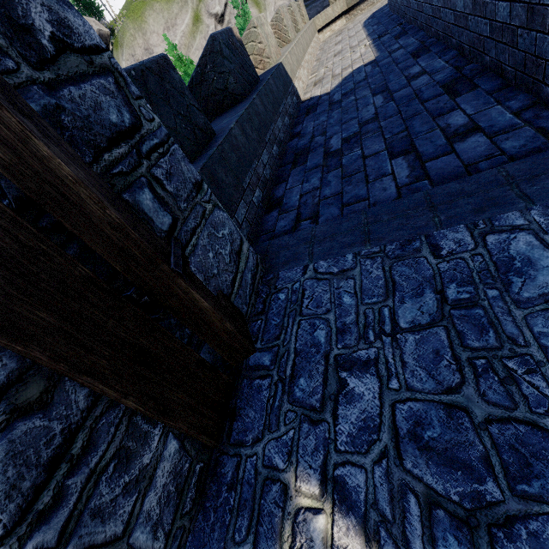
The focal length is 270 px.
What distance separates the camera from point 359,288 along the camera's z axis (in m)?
2.06

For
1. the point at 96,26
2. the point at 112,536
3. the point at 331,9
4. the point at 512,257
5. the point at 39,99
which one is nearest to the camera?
the point at 112,536

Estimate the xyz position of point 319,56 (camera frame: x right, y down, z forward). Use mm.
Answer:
(1874, -9084, 11422)

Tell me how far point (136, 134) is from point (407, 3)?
30.1 feet

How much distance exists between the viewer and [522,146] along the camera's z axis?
7.48ft

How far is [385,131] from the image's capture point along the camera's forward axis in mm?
3697

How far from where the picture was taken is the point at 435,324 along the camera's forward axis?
1607 mm

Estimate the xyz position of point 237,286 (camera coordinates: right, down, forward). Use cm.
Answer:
(-31, 10, 229)

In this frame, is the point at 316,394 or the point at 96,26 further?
the point at 96,26

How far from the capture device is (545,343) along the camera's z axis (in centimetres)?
130

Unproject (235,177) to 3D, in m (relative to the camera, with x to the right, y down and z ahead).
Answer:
(-0.47, -1.18, 3.33)

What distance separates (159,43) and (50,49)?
51609 millimetres

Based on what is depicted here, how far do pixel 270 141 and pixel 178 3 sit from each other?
5133cm

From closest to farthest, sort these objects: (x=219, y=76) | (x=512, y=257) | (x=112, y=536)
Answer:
(x=112, y=536) → (x=512, y=257) → (x=219, y=76)

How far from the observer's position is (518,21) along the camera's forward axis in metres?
2.58

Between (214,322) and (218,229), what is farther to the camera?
(218,229)

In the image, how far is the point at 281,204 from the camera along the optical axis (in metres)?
3.73

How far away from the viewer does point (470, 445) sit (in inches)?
46.7

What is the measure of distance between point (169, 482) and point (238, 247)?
1676mm

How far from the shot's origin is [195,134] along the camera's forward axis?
10.7 ft

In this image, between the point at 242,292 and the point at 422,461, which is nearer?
the point at 422,461

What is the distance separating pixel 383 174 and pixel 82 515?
344 cm

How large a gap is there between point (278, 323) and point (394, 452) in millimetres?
1154
